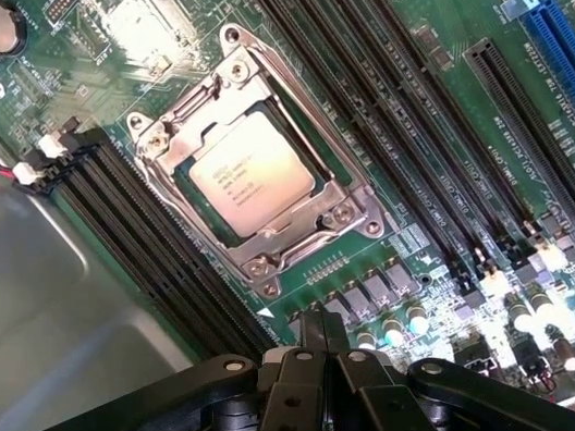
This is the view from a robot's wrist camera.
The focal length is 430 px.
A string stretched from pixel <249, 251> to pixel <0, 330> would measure 99 mm.
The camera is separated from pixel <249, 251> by 189 mm.
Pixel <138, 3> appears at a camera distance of 169 mm.
